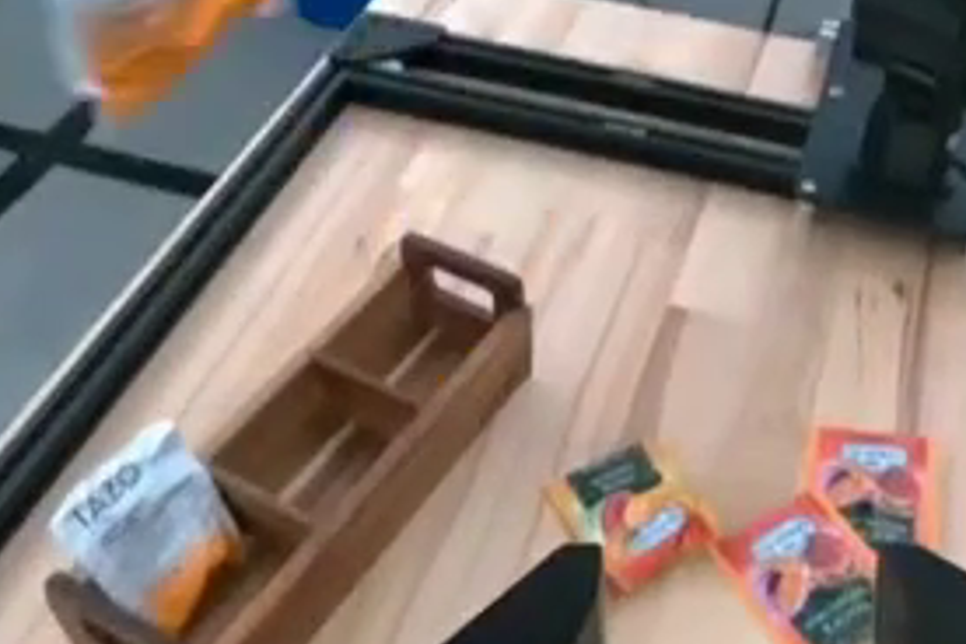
What depth does the camera see the wooden tray at in centimetres? Tell me briefly.
The range from the camera to the wooden tray is 55.0 centimeters.
how wide the orange tea packet located at (869, 470) is in centimetres? Tell me briefly.
To fit around the orange tea packet located at (869, 470), the fingers should spread 6.7 centimeters.
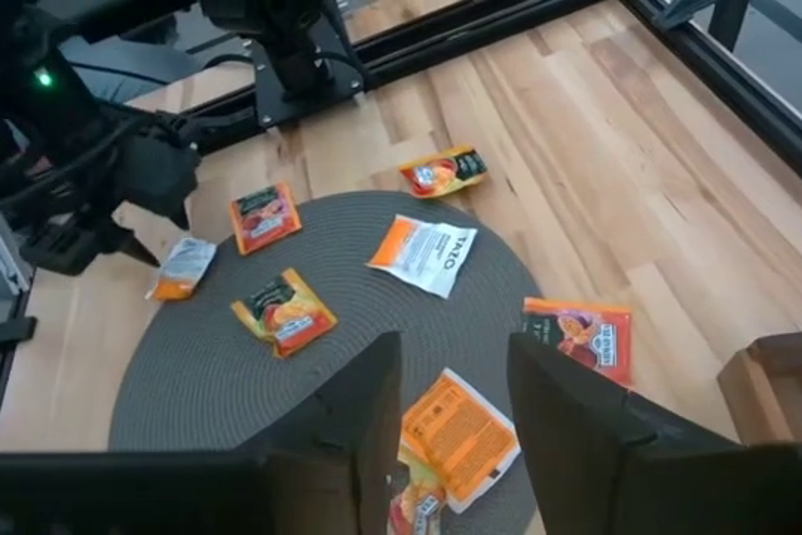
What depth does the camera see the grey disc at in centimetres? Tell me briefly.
The range from the camera to the grey disc is 40.0 centimeters.
how wide the packet located at (284, 312) is in centimetres? Tell me briefly.
To fit around the packet located at (284, 312), the fingers should spread 5.8 centimeters.
